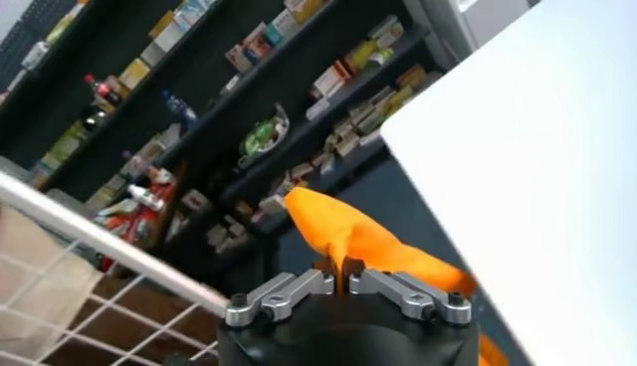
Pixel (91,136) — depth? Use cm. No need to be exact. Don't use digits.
One hundred fifty-seven centimetres
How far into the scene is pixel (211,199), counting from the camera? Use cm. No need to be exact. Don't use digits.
One hundred seventy-one centimetres
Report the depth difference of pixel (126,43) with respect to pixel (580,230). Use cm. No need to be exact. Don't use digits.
One hundred twenty-six centimetres
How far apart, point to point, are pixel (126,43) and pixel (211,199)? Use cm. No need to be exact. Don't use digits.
Eighty-five centimetres
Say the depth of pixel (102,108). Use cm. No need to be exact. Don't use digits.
One hundred fifty-eight centimetres
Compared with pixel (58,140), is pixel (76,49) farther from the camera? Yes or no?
No
